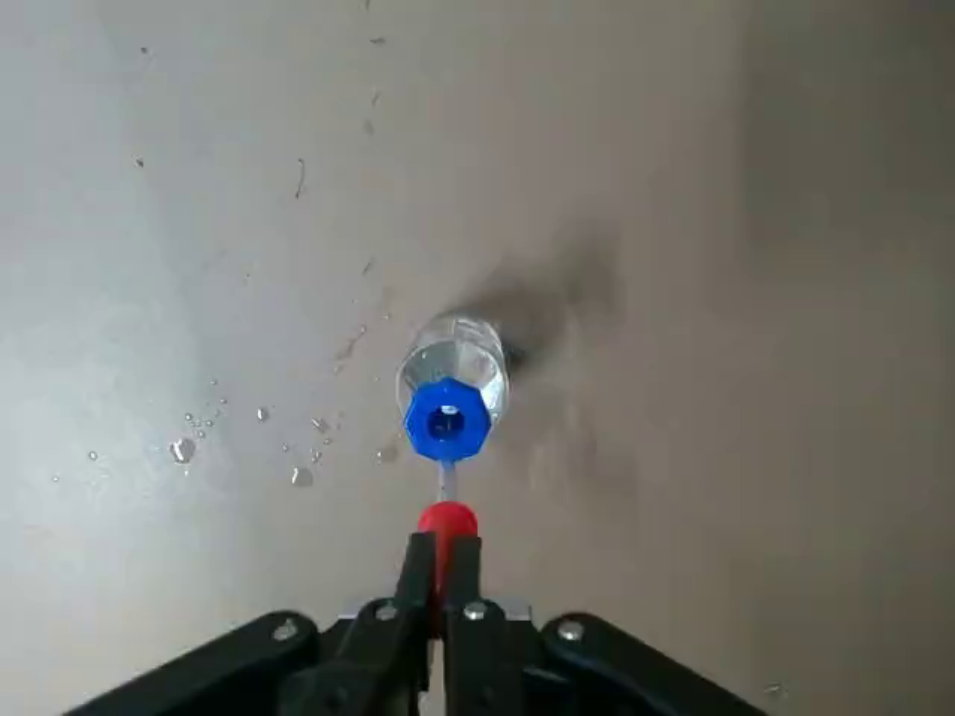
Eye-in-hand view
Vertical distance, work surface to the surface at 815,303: 0 mm
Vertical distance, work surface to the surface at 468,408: 105 mm
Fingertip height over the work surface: 194 mm
